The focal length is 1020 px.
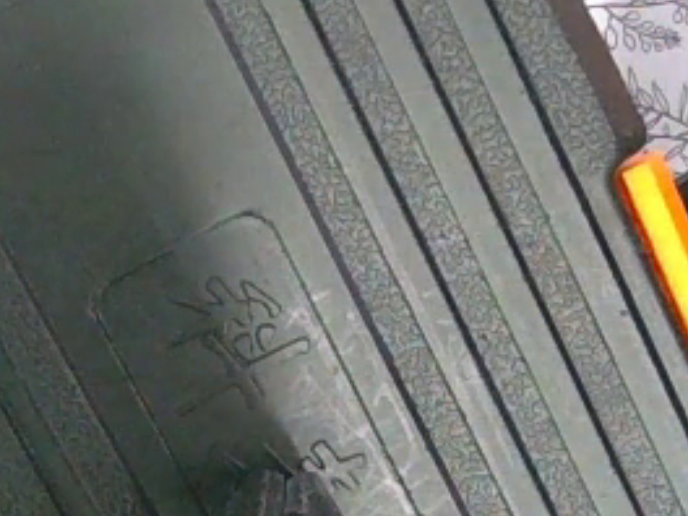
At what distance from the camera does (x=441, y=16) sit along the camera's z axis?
14.7 cm

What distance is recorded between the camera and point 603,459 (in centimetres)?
15.3

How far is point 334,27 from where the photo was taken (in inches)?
5.68

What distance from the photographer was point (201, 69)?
0.464 ft

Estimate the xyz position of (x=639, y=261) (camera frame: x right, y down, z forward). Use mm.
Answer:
(45, 1, 155)

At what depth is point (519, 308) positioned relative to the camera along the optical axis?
0.151m

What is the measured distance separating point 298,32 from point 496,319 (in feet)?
0.163

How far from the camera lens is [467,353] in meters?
0.149

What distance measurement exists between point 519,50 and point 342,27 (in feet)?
0.085

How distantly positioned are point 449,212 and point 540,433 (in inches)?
1.42

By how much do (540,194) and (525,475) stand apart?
4.2 centimetres

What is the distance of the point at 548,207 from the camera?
15.1cm

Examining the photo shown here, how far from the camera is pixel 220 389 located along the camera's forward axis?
0.465 ft

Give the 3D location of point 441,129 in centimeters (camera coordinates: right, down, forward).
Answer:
(1.4, -1.8, 14.8)

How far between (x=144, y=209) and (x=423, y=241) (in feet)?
0.131

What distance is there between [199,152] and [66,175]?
0.060 ft

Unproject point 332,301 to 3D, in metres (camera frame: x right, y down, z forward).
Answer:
(-0.002, 0.006, 0.145)

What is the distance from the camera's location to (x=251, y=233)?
0.143m
